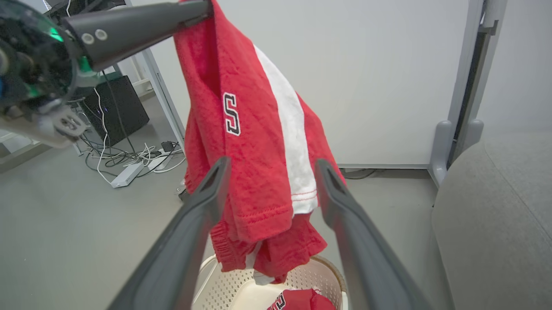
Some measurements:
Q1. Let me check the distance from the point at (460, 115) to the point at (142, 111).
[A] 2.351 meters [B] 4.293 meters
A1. A

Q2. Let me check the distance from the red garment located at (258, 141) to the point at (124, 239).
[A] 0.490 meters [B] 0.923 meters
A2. B

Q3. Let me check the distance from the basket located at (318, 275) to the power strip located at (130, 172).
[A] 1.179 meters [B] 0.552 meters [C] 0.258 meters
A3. A

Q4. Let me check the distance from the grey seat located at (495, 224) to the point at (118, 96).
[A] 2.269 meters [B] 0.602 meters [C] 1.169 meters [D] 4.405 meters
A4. A

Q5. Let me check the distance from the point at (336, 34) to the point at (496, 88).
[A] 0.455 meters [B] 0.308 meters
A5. A

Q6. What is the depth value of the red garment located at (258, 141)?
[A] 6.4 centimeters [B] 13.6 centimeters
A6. B

